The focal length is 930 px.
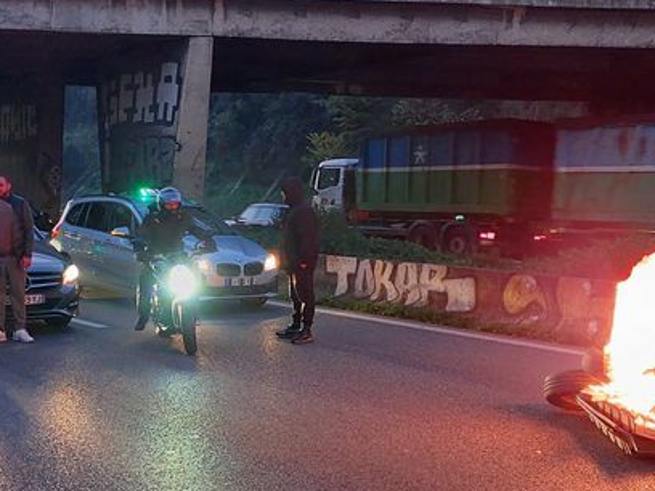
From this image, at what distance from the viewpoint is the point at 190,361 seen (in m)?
8.68

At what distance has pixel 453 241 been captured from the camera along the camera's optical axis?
2295 centimetres

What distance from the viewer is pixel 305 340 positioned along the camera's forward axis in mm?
9888

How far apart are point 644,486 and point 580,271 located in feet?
31.8

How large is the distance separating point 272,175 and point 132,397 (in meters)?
43.8

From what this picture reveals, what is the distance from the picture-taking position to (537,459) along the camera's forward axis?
543 centimetres

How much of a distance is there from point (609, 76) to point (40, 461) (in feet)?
75.8

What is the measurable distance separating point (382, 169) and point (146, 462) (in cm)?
2093

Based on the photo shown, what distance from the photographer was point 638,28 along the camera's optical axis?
20.8 metres

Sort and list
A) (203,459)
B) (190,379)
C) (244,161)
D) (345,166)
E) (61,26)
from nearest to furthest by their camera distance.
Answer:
1. (203,459)
2. (190,379)
3. (61,26)
4. (345,166)
5. (244,161)

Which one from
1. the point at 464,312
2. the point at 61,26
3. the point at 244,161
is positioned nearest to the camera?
the point at 464,312

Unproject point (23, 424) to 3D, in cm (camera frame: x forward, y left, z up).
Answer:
(620, 203, -119)

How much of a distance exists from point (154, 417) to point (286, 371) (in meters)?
2.00

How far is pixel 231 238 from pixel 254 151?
38.8m

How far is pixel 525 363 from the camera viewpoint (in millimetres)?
8659

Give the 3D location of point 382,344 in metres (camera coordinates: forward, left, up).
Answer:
(9.84, -0.59, -1.04)

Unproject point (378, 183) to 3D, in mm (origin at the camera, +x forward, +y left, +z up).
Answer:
(26005, -1420, 1736)

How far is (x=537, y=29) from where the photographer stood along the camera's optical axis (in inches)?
820

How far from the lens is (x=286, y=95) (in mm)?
50443

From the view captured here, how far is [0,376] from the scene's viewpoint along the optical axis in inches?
309

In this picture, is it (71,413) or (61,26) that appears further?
(61,26)

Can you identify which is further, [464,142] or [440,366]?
[464,142]

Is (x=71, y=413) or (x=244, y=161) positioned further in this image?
(x=244, y=161)
